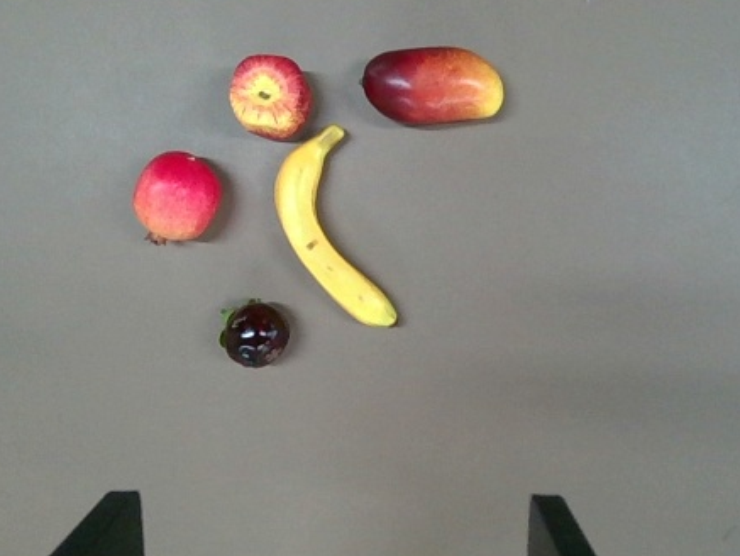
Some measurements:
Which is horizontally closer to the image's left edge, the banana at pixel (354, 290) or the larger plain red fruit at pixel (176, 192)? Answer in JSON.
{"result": "the larger plain red fruit"}
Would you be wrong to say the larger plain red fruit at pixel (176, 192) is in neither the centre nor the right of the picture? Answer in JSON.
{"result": "no"}
